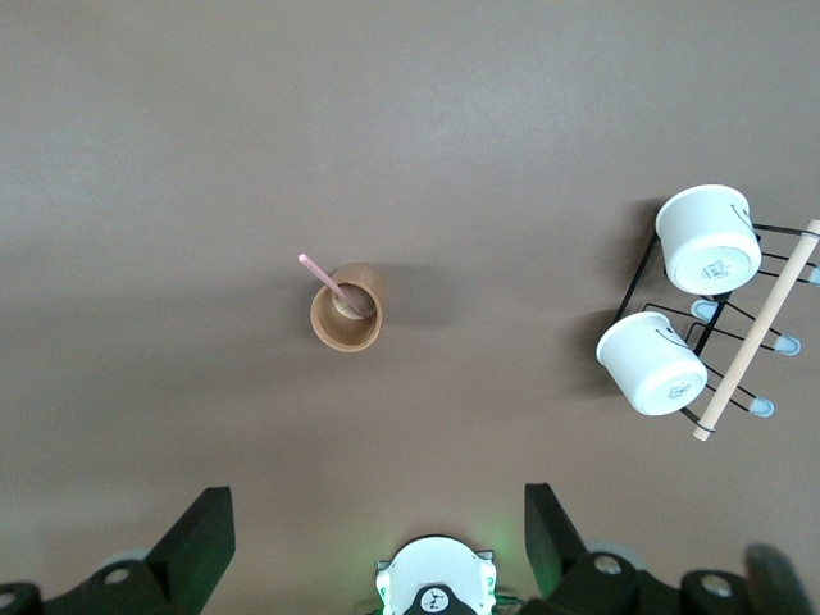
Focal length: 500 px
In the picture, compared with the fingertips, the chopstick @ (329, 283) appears higher.
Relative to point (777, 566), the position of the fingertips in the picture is higher.
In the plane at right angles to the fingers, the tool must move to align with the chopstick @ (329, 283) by 7 cm left and 4 cm up.
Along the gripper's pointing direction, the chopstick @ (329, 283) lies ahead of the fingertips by 37 cm.
